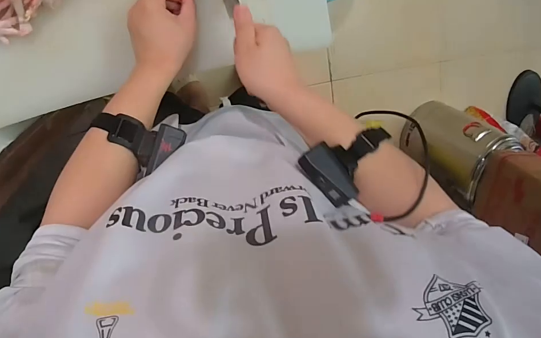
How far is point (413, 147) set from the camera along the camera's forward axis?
1.682 meters

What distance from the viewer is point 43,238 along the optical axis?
0.949 ft

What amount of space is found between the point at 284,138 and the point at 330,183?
15.1cm

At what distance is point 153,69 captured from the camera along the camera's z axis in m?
0.392

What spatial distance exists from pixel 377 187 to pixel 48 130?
0.740 m

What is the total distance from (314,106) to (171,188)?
190 mm

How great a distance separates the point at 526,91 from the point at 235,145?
2.440m

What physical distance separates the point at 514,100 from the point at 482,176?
115.0 centimetres

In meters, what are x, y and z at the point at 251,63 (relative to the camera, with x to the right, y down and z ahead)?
(-0.021, -0.124, 0.397)

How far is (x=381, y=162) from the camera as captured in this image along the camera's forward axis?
379 millimetres

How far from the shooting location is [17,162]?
0.548 metres

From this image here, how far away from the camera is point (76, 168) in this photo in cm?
33.4

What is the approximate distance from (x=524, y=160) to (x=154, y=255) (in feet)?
4.211

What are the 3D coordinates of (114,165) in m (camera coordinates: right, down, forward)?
(-0.164, -0.002, 0.344)

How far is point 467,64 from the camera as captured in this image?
5.388ft

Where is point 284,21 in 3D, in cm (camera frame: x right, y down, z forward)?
(2.4, -22.4, 50.1)

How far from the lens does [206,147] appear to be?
37.7cm

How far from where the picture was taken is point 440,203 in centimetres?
37.4
